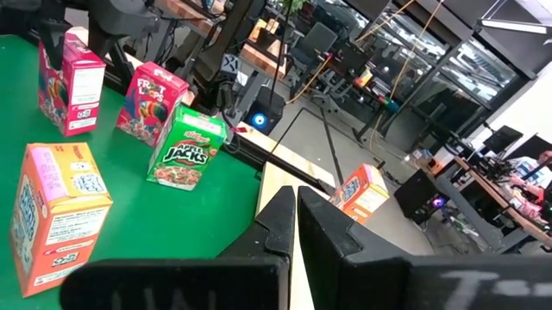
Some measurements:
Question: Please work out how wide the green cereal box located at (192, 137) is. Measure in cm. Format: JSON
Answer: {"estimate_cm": 7.7}

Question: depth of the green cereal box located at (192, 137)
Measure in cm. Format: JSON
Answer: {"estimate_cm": 38.9}

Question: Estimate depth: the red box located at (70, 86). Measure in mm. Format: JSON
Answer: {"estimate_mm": 352}

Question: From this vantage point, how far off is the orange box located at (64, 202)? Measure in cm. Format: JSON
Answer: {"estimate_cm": 19.9}

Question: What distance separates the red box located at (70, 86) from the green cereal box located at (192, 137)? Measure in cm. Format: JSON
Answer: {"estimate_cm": 16.2}

